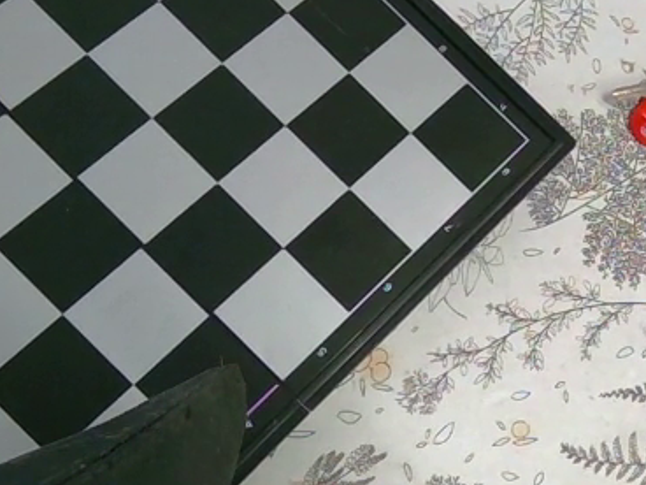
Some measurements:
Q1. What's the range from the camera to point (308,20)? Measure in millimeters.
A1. The camera is 325 millimeters from point (308,20).

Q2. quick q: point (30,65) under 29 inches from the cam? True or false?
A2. True.

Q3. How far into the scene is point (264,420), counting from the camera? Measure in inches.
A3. Its depth is about 11.0 inches.

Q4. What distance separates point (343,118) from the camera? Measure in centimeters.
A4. That's 31.3 centimeters.

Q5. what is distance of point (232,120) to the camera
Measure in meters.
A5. Close to 0.310 meters.

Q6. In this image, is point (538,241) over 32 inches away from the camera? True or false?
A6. False.

